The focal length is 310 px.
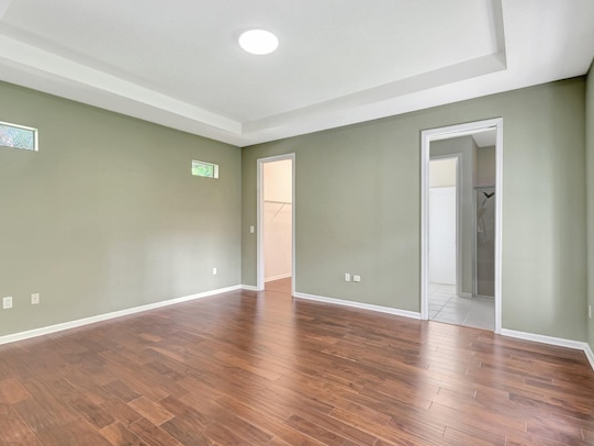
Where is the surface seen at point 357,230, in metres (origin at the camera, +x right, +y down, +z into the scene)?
(0.89, 0.11, 4.68)

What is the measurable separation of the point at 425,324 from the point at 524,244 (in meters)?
1.42

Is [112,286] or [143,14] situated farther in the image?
[112,286]

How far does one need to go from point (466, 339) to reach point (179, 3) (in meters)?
4.07

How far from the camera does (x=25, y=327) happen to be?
11.0ft

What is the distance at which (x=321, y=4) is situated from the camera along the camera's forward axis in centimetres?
232

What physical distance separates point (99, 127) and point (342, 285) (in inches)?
156

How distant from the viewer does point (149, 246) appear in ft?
14.9

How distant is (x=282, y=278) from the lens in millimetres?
7216

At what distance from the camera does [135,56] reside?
3.04m

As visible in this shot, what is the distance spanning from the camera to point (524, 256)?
3416 mm

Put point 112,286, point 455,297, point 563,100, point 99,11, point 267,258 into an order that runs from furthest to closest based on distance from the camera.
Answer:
point 267,258 > point 455,297 > point 112,286 > point 563,100 > point 99,11

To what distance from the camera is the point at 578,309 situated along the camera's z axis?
3159 millimetres

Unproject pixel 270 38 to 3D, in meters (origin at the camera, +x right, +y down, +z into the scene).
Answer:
(-0.23, -1.61, 2.73)

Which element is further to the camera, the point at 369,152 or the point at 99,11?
the point at 369,152

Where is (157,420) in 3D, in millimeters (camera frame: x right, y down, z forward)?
(-880, 1242, 1976)

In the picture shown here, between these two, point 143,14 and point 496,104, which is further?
point 496,104

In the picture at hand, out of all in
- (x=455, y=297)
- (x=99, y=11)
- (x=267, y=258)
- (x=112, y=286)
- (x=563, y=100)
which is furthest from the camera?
(x=267, y=258)

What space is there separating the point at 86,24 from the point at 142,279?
313 cm

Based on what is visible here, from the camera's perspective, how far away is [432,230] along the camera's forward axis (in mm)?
6309

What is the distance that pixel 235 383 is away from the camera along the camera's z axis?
243cm

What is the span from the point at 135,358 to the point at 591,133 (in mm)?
4642

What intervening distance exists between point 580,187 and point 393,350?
8.03 feet
